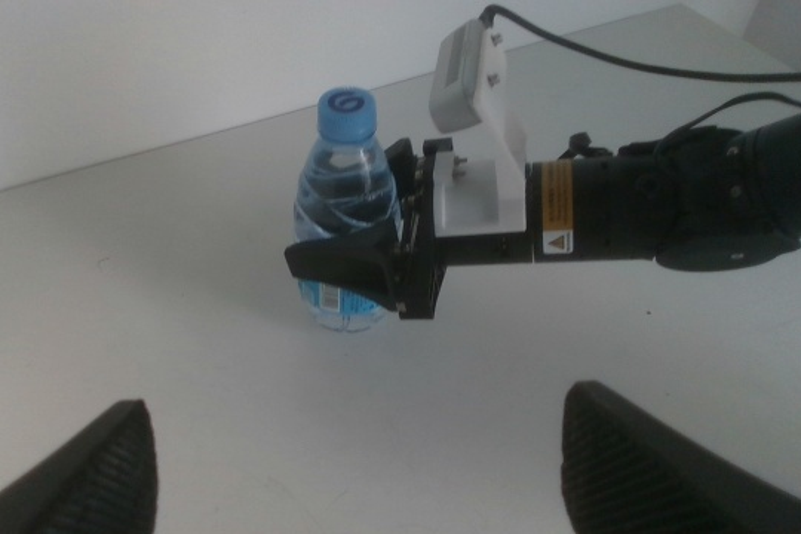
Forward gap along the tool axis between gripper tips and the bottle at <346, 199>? 259 mm
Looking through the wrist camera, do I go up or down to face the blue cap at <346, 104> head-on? up
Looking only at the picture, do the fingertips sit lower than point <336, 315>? yes
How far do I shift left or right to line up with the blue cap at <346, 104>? left by 2 mm
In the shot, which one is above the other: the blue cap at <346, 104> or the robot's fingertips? the blue cap at <346, 104>
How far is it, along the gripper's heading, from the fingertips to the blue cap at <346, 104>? 260 mm
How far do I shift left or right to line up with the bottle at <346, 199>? left by 2 mm
